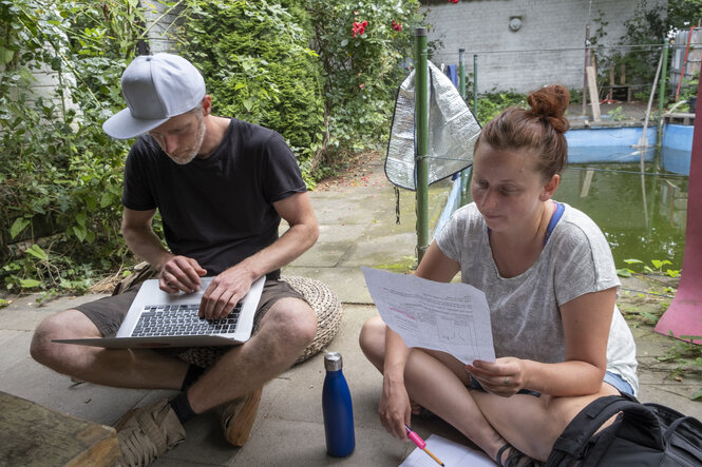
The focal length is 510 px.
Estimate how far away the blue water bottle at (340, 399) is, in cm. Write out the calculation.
Endpoints: (332, 351), (341, 458)
True size ≈ 35.9 cm
Size in pixels = √((341 − 332)² + (458 − 351)²) = 107 px
Depth = focal length × true size ÷ size in pixels = 510 × 35.9 ÷ 107 = 171.1 cm
